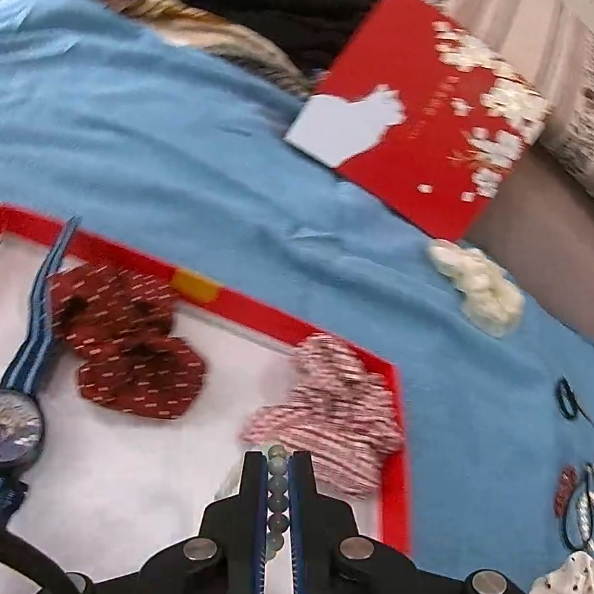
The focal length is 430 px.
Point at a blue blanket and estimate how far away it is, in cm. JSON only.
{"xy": [5, 112], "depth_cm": 26.9}
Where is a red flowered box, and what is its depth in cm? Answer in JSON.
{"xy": [428, 119], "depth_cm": 39.6}
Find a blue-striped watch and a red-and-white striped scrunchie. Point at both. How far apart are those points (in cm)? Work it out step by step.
Blue-striped watch: at (2, 428), depth ≈ 14.7 cm
Red-and-white striped scrunchie: at (331, 410), depth ≈ 22.3 cm
Offset in the image plane ≈ 14.2 cm
Depth offset = 22.3 − 14.7 = 7.6 cm
Total distance = √(offset in the image plane² + depth offset²) = √(14.2² + 7.6²) = 16.1 cm
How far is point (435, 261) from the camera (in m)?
0.415
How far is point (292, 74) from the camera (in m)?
0.479
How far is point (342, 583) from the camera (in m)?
0.073
